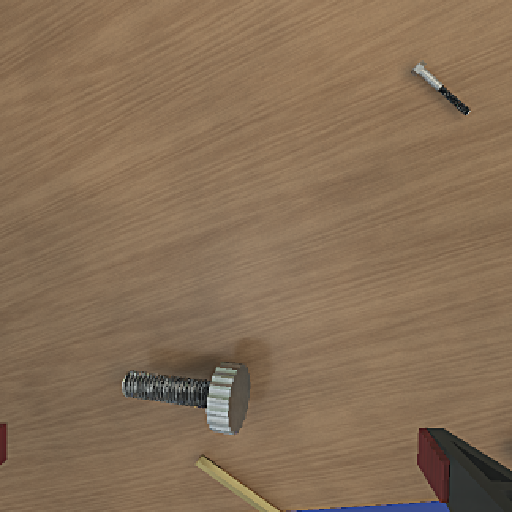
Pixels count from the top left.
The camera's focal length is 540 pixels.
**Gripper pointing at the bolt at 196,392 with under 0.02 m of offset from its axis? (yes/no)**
no

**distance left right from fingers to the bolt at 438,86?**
right 0.070 m

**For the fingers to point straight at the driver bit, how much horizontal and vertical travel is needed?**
right 0.000 m, down 0.079 m

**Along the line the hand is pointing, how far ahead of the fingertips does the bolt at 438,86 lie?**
approx. 0.066 m

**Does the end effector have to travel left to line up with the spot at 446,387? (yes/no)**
no

